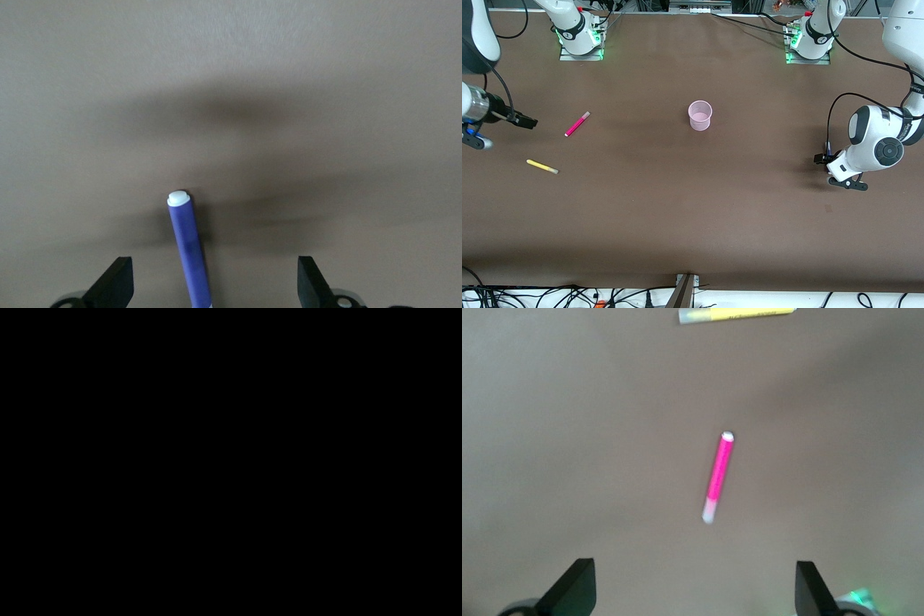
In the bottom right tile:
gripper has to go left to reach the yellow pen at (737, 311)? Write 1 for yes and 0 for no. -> 0
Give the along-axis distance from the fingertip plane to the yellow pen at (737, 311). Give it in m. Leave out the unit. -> 0.242
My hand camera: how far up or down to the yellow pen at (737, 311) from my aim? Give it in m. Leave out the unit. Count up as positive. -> 0.181
